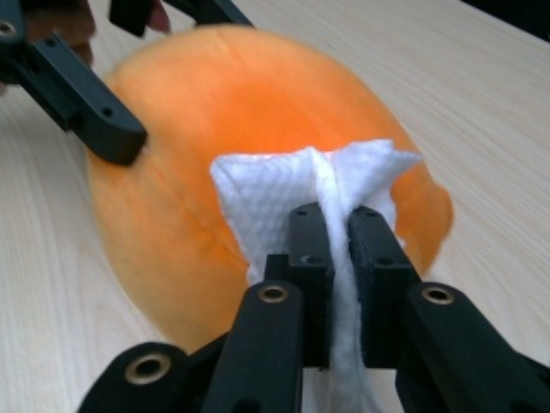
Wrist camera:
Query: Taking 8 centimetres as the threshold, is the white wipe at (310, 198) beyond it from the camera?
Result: Yes
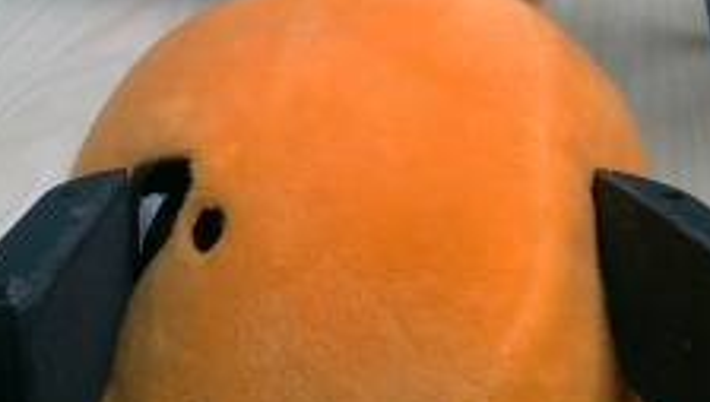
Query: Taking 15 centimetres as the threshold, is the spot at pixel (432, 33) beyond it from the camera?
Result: No
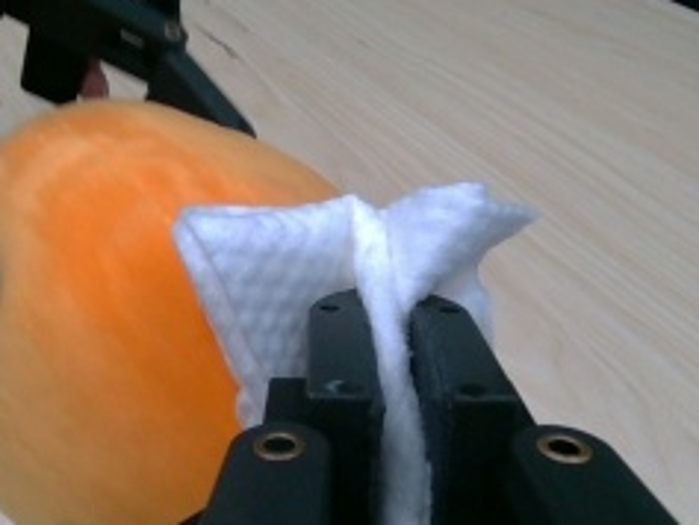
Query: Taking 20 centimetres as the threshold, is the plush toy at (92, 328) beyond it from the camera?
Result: No
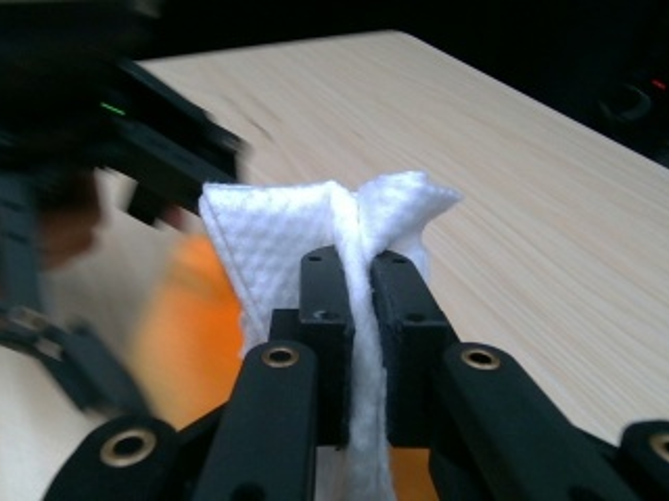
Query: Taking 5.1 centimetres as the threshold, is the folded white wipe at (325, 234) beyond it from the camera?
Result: Yes
